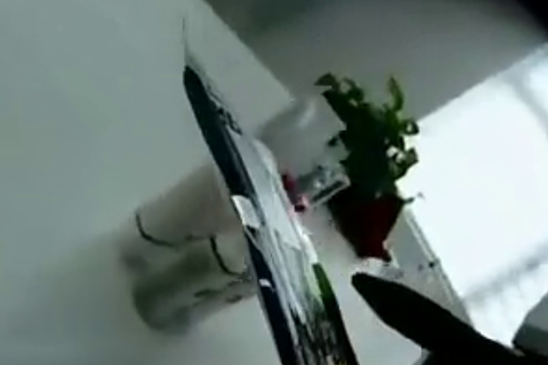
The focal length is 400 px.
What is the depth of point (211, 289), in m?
0.250
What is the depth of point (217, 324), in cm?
33.4
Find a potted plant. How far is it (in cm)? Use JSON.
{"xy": [379, 129], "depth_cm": 101.1}
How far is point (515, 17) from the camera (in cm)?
255.3
